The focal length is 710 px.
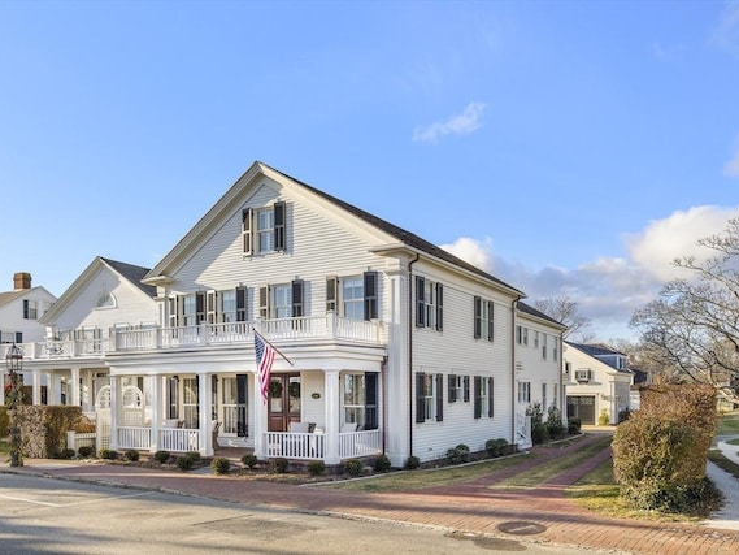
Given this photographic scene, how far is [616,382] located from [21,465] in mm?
46517

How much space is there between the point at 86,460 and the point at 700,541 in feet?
62.7

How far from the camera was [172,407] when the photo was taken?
26.4 metres

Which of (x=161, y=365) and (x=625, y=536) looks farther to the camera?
(x=161, y=365)

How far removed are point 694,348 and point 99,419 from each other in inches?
1000

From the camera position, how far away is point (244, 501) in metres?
15.3

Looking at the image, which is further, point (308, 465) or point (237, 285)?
point (237, 285)

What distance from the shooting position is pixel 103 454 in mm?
23321

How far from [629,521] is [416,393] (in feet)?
33.4

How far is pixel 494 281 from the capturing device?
28620mm

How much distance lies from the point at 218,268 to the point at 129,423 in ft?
29.3

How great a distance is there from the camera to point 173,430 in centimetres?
2232

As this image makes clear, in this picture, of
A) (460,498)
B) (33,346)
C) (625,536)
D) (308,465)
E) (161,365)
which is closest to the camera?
(625,536)

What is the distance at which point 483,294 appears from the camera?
28.1m

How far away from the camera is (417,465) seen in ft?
70.8

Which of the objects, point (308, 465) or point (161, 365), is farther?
point (161, 365)

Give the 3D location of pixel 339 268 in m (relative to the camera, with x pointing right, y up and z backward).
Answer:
(-0.97, 0.29, -22.86)

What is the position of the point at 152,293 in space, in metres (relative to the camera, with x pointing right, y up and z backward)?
(-10.67, -0.77, -34.73)

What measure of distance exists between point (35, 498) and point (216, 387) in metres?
9.72

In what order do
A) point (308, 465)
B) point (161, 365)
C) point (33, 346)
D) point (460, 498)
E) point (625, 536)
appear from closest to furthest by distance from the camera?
1. point (625, 536)
2. point (460, 498)
3. point (308, 465)
4. point (161, 365)
5. point (33, 346)

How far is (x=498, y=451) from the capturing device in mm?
27636

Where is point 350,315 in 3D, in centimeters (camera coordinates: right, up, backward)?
(-62, -121, -2258)

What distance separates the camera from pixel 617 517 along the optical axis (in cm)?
1289
